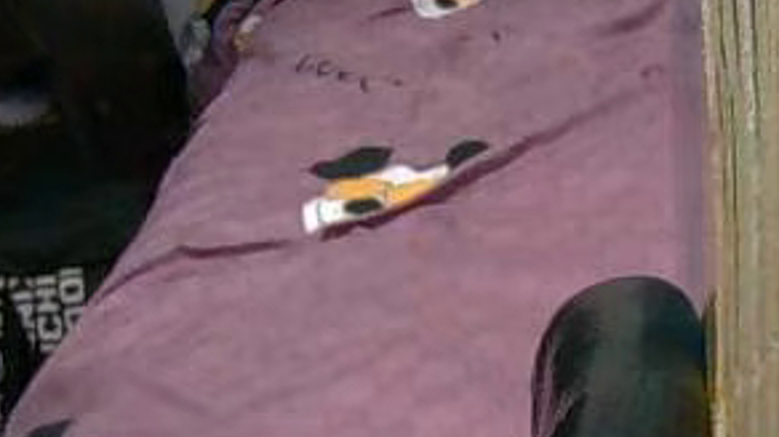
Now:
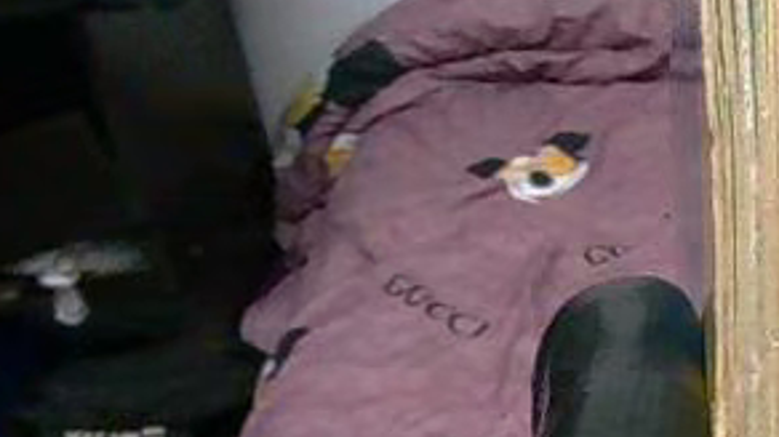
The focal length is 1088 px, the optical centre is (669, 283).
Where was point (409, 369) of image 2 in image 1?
[322, 112]
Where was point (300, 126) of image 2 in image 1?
[206, 16]
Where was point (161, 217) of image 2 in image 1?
[66, 61]
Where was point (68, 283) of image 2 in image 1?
out of view
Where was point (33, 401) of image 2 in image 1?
out of view
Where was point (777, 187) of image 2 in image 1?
moved
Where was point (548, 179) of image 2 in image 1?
[453, 0]
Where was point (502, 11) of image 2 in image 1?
out of view
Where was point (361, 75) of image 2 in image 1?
out of view
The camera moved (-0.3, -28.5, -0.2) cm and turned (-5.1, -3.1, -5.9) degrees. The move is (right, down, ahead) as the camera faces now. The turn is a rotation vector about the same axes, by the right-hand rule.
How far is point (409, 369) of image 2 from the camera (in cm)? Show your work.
In image 1: (322, 112)
Lens distortion: small
Corrected for the turn = (322, 112) rotated by (5.1, 3.1, 5.9) degrees = (404, -18)
Disparity in y = -18 - 369 = -387 px
Pixels from centre = -18 - 283 = -301 px
Depth = (focal length * move down - pixels from centre * move ahead) / disparity = (1088 * (-28.5) - (-301) * (-0.2)) / (-387) = (-31008 - 60.2) / (-387) = -31068.2 / (-387) = 80.3 cm
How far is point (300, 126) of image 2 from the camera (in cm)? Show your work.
In image 1: (206, 16)
Lens distortion: small
Corrected for the turn = (206, 16) rotated by (5.1, 3.1, 5.9) degrees = (297, -126)
Disparity in y = -126 - 126 = -252 px
Pixels from centre = -126 - 283 = -409 px
Depth = (focal length * move down - pixels from centre * move ahead) / disparity = (1088 * (-28.5) - (-409) * (-0.2)) / (-252) = (-31008 - 81.8) / (-252) = -31089.8 / (-252) = 123.4 cm
